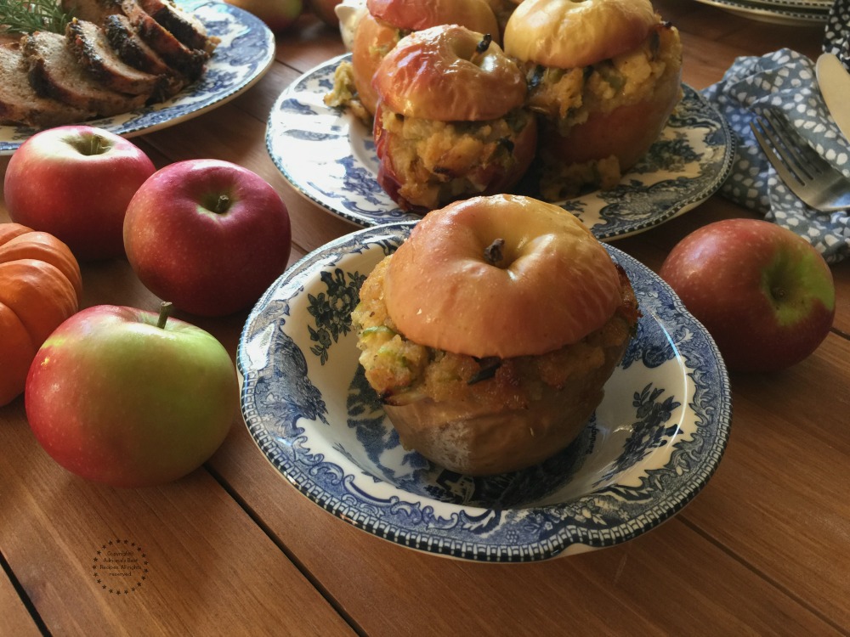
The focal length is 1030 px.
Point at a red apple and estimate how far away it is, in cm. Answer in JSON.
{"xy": [130, 396], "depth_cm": 37.5}
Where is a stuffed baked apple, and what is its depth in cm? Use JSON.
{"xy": [495, 332], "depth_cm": 32.9}
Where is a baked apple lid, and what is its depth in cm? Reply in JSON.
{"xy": [501, 279], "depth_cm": 33.1}
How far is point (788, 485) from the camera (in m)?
0.390
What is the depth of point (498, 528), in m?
0.319
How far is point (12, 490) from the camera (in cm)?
39.2
